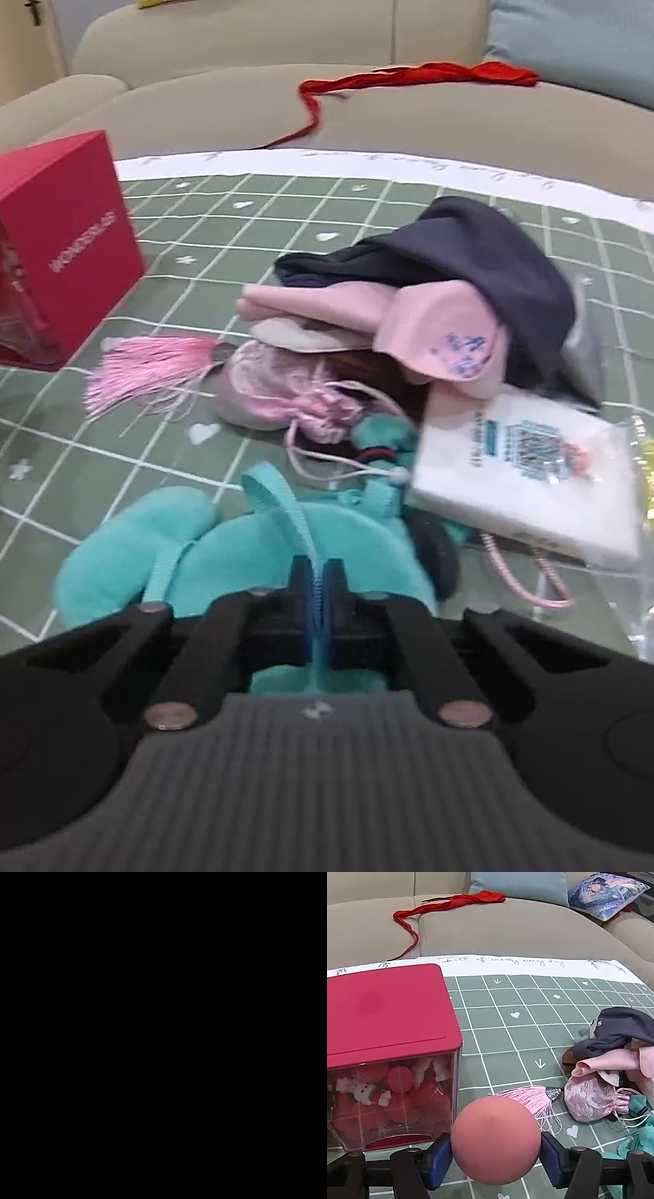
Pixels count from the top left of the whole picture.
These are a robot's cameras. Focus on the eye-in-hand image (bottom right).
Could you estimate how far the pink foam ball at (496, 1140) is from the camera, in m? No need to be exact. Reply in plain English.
Relative to the camera, the pink foam ball at (496, 1140) sits at a depth of 0.12 m.
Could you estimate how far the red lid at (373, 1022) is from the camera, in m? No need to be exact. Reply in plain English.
Relative to the camera, the red lid at (373, 1022) sits at a depth of 0.16 m.
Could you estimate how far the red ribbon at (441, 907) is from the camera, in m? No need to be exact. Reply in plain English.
Relative to the camera, the red ribbon at (441, 907) sits at a depth of 0.66 m.
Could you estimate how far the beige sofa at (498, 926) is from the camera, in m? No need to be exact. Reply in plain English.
Relative to the camera, the beige sofa at (498, 926) sits at a depth of 0.64 m.
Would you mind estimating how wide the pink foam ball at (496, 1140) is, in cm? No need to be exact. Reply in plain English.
To fit around the pink foam ball at (496, 1140), the fingers should spread 5 cm.
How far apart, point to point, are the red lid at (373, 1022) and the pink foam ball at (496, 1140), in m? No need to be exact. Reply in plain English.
The Euclidean distance from the red lid at (373, 1022) to the pink foam ball at (496, 1140) measures 0.11 m.
